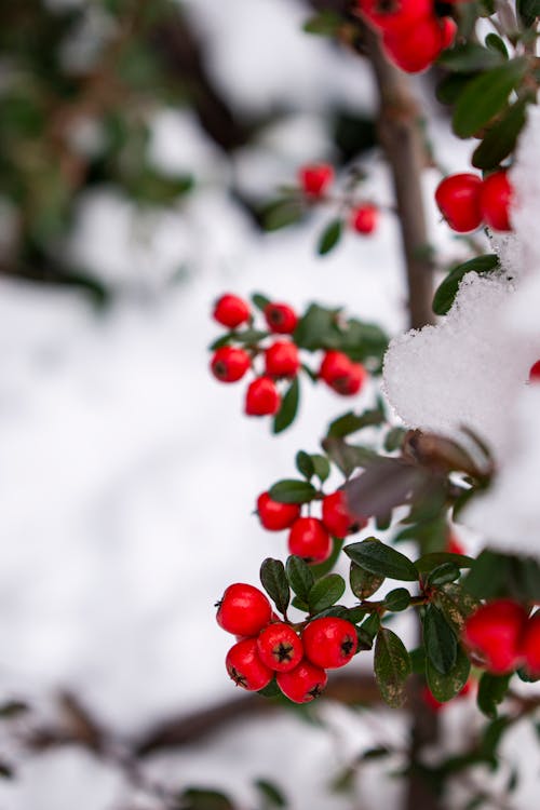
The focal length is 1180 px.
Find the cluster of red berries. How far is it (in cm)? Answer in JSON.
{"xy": [274, 356], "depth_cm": 17.6}
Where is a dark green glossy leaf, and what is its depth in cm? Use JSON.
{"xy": [486, 96], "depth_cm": 13.8}
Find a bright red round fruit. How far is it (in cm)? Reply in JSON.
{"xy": [497, 634], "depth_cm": 11.8}
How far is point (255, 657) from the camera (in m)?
0.140
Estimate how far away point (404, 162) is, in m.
0.205
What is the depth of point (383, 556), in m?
0.147
